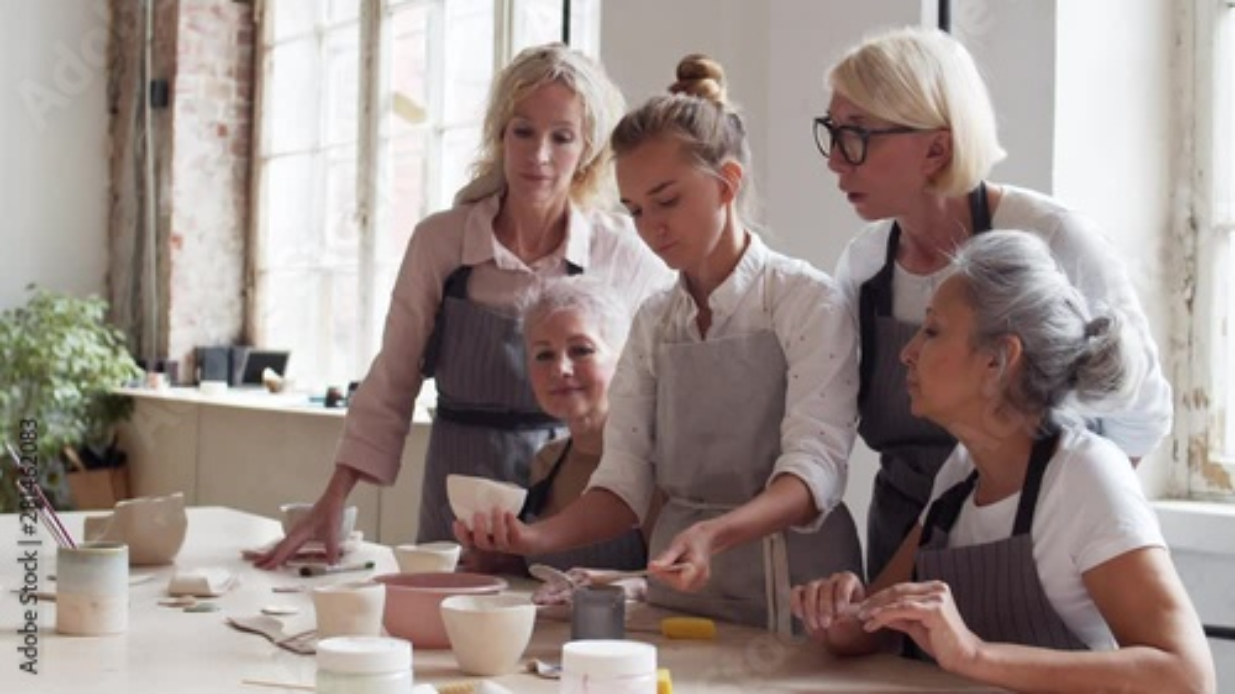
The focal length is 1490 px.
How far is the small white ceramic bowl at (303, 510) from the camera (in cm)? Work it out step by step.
Opposite edges: (279, 516), (356, 521)
True size across the view ~ 13.0 cm
Size in the image = sqrt((356 - 279)**2 + (521 - 516)**2) = 77 px
Distance = focal length * true size / size in the image = 1490 * 13.0 / 77 = 251.6 cm
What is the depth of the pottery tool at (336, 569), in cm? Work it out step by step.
Opposite edges: (298, 570), (374, 567)
True size across the view ~ 12.2 cm
Size in the image = sqrt((374 - 298)**2 + (570 - 567)**2) = 76 px
Distance = focal length * true size / size in the image = 1490 * 12.2 / 76 = 239.2 cm
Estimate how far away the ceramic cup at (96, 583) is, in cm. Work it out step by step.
Opposite edges: (92, 542), (92, 636)
True size across the view ~ 11.6 cm
Size in the image = 636 - 542 = 94 px
Distance = focal length * true size / size in the image = 1490 * 11.6 / 94 = 183.9 cm
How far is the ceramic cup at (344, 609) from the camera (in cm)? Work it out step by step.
Opposite edges: (313, 608), (384, 608)
True size across the view ~ 8.3 cm
Size in the image = 384 - 313 = 71 px
Distance = focal length * true size / size in the image = 1490 * 8.3 / 71 = 174.2 cm
